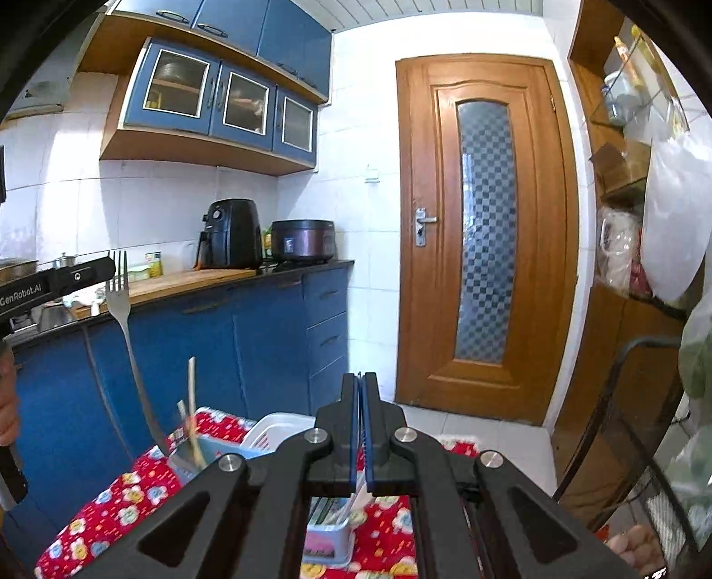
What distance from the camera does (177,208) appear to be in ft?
3.412

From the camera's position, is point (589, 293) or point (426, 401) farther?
point (426, 401)

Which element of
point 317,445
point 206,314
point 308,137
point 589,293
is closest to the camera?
point 317,445

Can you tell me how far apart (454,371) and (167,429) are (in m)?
1.268

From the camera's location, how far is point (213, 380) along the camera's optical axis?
29.46 inches

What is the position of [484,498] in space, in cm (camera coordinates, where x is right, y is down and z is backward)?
(3.4, 5.4, -5.1)

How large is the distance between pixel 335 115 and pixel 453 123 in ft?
2.189

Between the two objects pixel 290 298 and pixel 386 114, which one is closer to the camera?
pixel 290 298

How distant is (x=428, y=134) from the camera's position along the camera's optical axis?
1169 millimetres

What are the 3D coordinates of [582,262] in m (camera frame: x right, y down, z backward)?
(1.028, -0.147, -0.952)

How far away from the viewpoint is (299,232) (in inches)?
48.66

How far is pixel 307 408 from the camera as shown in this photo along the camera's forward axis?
1.229 m

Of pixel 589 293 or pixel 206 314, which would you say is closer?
pixel 206 314

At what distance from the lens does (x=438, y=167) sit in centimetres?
118.3

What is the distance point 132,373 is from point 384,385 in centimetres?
129.5

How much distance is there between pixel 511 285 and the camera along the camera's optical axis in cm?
113.8

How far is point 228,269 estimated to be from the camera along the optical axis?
0.939 meters

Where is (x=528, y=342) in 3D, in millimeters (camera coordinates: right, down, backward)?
(820, 236, -1123)

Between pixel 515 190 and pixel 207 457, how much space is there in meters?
1.372

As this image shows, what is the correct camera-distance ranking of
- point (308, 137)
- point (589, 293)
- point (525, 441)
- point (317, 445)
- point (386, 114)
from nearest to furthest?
point (317, 445) < point (589, 293) < point (525, 441) < point (386, 114) < point (308, 137)

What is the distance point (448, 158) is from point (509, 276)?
617 millimetres

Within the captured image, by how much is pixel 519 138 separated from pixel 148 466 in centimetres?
165.1

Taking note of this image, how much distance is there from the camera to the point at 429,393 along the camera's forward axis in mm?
1375
